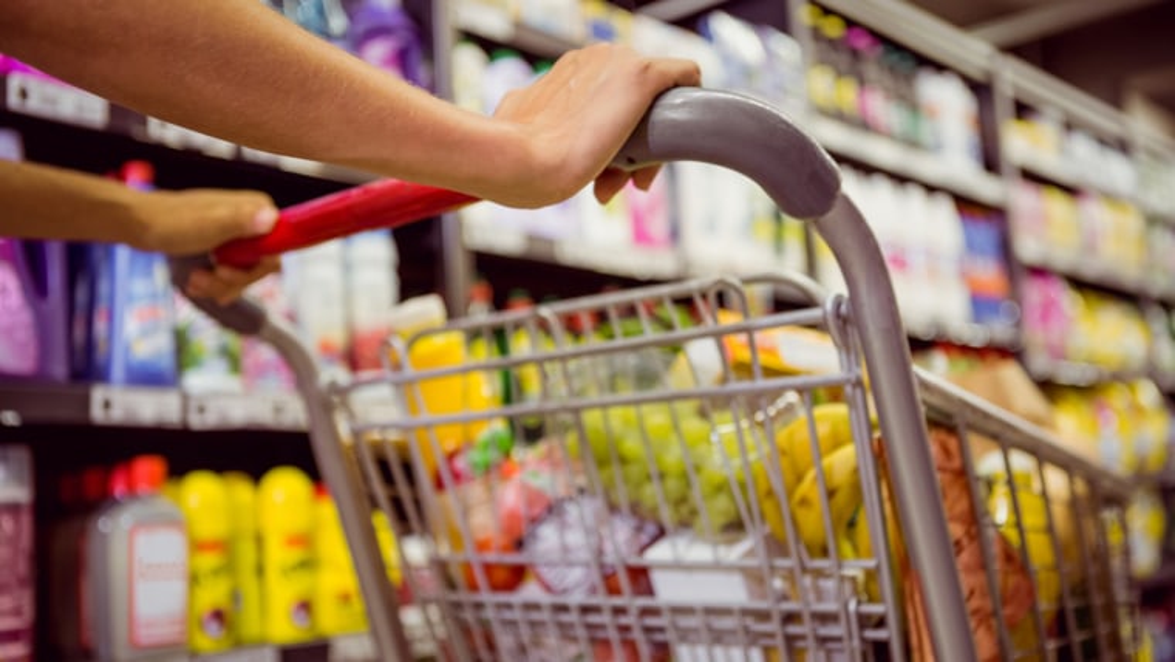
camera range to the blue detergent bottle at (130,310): 2.6 m
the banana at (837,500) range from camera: 1.8 m
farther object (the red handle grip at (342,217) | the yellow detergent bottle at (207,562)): The yellow detergent bottle
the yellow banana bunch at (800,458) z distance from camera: 1.8 m
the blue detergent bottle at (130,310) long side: 0.3 m
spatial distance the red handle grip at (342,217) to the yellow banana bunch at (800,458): 0.5 m
